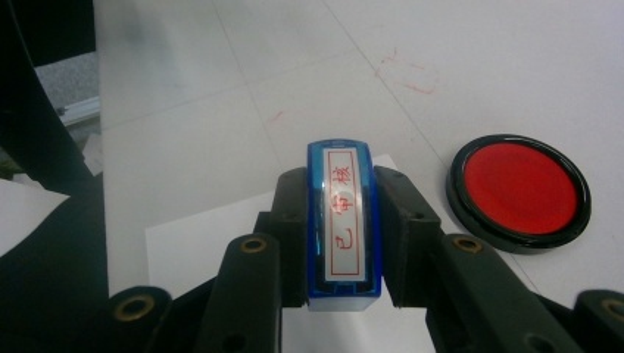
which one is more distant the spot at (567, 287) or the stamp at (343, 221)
The spot at (567, 287)
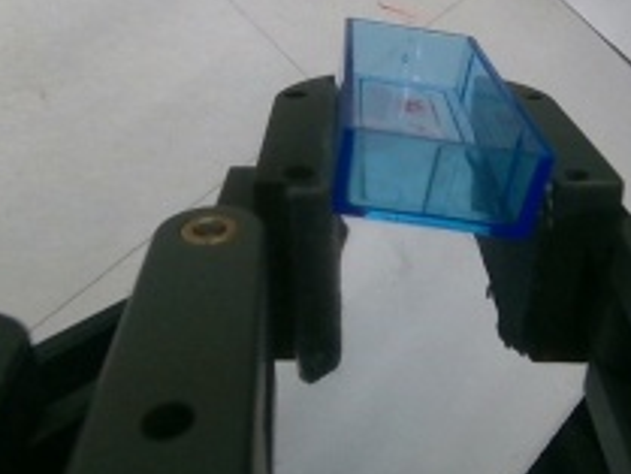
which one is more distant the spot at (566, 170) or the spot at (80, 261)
The spot at (80, 261)
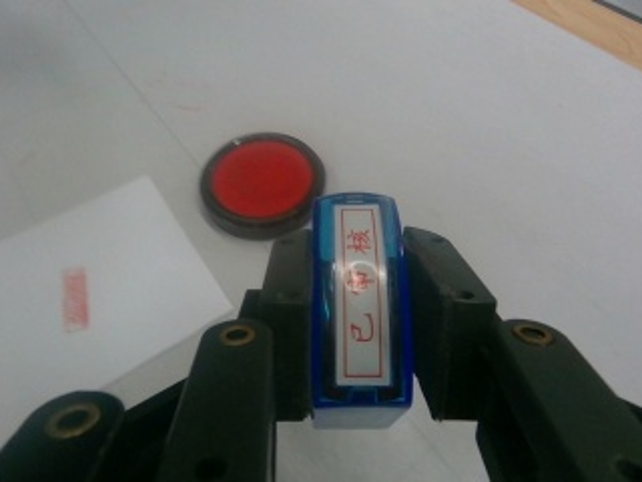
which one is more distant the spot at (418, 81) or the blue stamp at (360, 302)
The spot at (418, 81)
